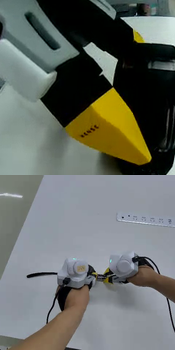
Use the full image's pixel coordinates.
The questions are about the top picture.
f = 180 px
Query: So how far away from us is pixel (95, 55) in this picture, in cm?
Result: 29.3 centimetres.
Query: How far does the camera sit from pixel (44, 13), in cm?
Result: 8.7 centimetres.
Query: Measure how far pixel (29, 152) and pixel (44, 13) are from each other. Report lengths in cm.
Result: 14.5 centimetres.
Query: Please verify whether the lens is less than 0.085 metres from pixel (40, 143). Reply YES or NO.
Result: NO.
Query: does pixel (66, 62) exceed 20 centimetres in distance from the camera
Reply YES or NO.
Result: NO.
